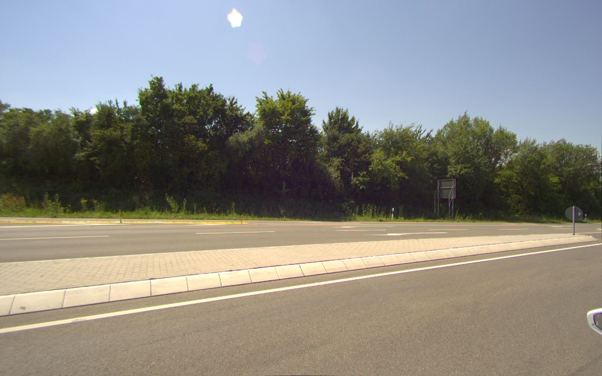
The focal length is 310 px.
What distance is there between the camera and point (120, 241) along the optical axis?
8.51m

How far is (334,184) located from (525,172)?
1118 inches

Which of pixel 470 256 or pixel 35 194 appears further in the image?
pixel 35 194

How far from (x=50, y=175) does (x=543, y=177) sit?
184 ft

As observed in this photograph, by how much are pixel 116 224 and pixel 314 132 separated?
1831 cm

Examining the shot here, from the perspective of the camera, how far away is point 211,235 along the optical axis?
9.95 metres

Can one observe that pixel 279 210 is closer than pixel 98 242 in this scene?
No

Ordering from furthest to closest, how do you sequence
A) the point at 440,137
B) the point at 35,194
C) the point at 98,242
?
the point at 440,137, the point at 35,194, the point at 98,242

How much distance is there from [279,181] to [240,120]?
6.53m

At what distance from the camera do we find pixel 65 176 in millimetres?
25114

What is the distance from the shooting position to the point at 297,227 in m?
13.2

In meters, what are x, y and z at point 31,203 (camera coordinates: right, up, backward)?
(-18.15, -0.84, -20.60)

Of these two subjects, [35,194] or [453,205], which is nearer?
[35,194]

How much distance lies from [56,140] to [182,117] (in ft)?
30.4

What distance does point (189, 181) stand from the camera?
1048 inches

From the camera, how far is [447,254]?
7.75 m

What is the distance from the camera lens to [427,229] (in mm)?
14462

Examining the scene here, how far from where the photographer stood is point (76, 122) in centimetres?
2564

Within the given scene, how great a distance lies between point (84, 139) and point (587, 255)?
30.5m

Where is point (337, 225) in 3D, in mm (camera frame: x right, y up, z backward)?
(1674, -1651, -15056)

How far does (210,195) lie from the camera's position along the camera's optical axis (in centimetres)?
2600

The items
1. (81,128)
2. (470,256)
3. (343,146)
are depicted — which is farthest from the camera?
(343,146)

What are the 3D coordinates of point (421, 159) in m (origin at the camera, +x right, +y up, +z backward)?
(13.55, 3.38, -35.39)
